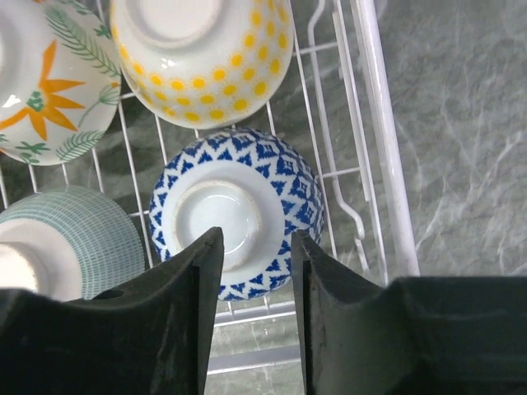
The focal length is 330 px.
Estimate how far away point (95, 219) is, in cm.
21.2
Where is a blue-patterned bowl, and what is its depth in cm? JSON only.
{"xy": [240, 180], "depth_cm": 17.1}
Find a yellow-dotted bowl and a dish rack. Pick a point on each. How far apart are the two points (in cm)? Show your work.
Yellow-dotted bowl: at (206, 62), depth ≈ 17.4 cm
Dish rack: at (365, 18), depth ≈ 12.1 cm
Offset across the image ≈ 7.0 cm
Depth offset = 17.4 − 12.1 = 5.3 cm
Total distance = √(offset across the image² + depth offset²) = √(7.0² + 5.3²) = 8.8 cm
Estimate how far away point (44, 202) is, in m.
0.208
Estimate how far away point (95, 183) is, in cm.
28.3
